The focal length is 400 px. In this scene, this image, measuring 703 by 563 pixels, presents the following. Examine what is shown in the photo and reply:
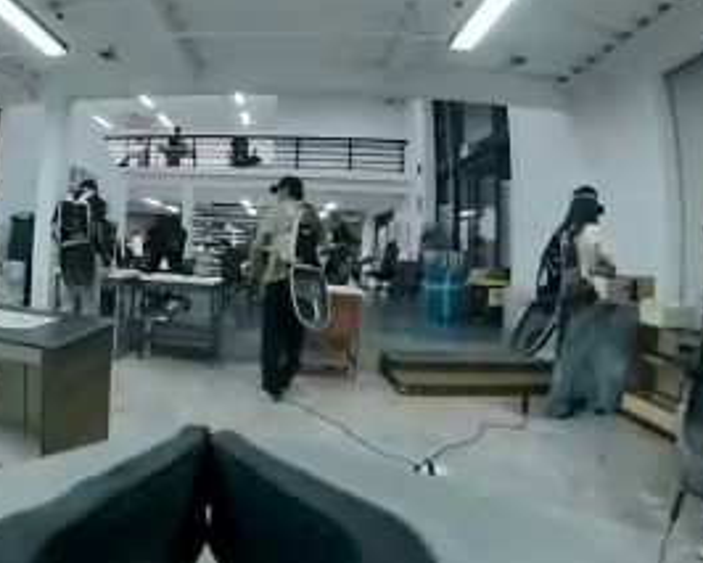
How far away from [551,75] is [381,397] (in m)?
3.709

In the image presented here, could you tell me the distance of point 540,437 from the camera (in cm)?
269.5

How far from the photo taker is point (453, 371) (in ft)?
11.954

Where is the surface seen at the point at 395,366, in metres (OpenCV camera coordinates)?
(0.398, 0.747, 3.706)

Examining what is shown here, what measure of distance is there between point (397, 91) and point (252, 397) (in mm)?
3219

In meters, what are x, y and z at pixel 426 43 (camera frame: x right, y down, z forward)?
(0.803, -2.105, 3.407)

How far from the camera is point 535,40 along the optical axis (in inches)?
132.26

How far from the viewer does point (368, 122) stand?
537.8 cm

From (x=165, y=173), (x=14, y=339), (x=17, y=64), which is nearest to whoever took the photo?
(x=14, y=339)

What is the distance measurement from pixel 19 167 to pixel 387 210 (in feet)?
16.226

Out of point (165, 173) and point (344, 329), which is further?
point (165, 173)

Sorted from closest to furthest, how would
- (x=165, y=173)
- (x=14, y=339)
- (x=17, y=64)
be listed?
(x=14, y=339) → (x=17, y=64) → (x=165, y=173)

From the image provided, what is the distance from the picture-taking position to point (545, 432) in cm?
278.7

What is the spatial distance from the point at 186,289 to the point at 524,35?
3867mm

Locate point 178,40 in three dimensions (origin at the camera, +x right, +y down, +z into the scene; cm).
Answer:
(-136.8, -209.3, 281.4)

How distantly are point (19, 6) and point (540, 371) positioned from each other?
5.107m

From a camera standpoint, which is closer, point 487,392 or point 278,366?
point 278,366

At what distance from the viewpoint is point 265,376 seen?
10.021 feet

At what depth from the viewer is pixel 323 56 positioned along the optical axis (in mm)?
3577

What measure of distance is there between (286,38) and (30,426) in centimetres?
351.0

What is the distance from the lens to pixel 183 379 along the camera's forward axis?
307.5 cm

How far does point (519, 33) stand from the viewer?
10.583 ft
